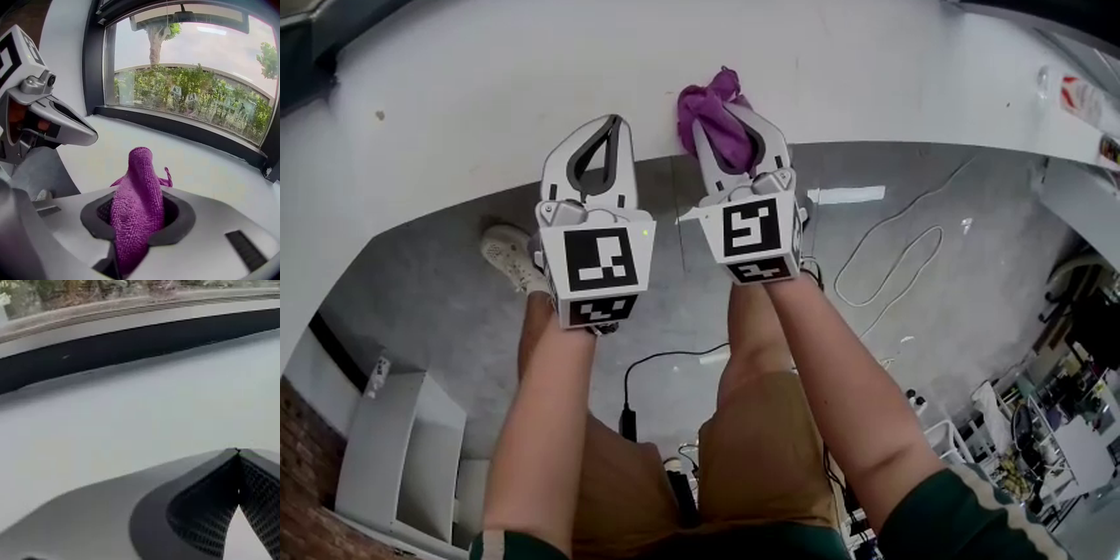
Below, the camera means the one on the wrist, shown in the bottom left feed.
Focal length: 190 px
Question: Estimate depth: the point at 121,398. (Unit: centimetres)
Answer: about 25.0 cm

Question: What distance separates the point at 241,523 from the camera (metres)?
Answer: about 0.144 m

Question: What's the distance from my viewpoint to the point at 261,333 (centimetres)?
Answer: about 28.1 cm

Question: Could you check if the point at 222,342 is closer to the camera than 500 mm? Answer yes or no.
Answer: yes

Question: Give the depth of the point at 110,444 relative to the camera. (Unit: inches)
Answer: about 8.3 in

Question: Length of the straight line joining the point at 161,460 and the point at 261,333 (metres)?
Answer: about 0.292 m

